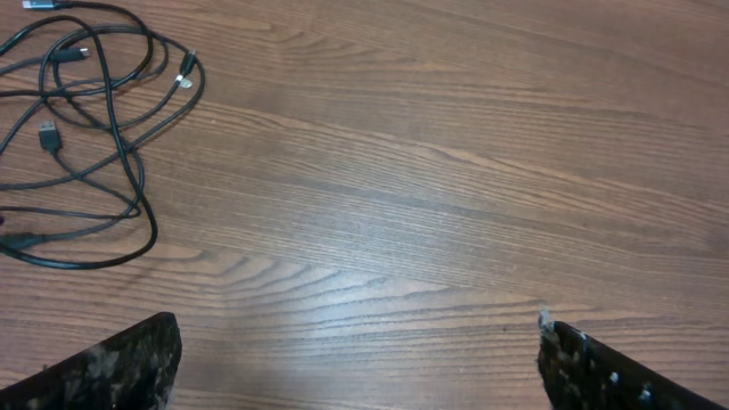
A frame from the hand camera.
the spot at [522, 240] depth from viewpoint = 43 centimetres
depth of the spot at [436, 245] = 40 centimetres
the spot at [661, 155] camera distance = 51 centimetres
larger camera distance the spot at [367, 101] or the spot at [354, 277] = The spot at [367, 101]
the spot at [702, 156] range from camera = 52 centimetres
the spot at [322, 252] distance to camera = 38 centimetres
